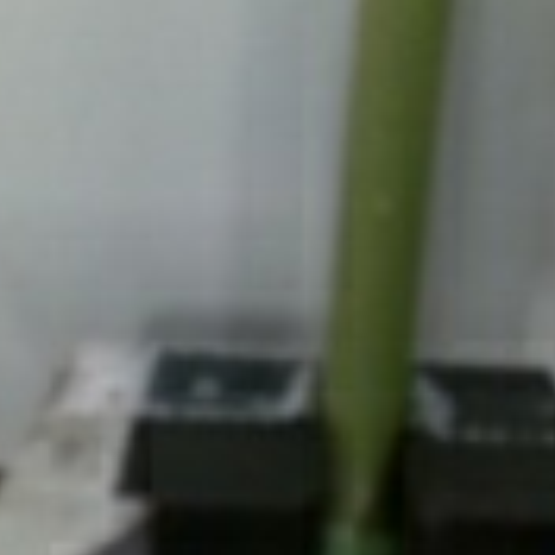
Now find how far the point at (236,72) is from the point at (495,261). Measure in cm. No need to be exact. Just about 4 cm.
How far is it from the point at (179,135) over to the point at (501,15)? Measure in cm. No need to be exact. It's about 4 cm.
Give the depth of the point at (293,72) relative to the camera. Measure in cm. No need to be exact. It's 11 cm away.
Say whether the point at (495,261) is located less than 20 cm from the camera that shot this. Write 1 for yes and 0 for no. 1
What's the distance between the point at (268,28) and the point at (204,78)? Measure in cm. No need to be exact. The distance is about 1 cm.
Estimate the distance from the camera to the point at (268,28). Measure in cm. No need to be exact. I'd say 11 cm.
